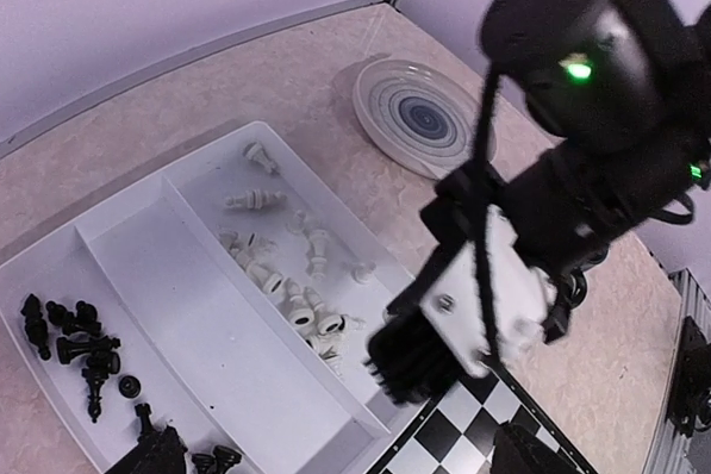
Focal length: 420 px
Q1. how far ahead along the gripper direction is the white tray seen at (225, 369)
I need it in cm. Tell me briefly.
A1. Looks like 15.7 cm.

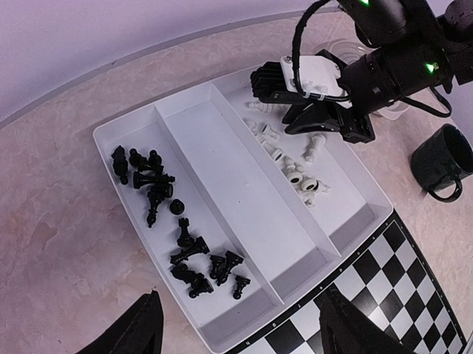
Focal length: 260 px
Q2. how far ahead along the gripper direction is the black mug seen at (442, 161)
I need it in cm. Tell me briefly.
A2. Looks like 21.5 cm.

